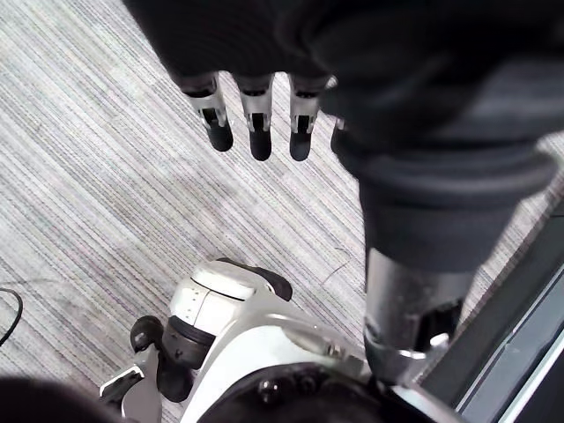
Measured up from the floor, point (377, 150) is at 548 millimetres.
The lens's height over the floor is 604 millimetres.
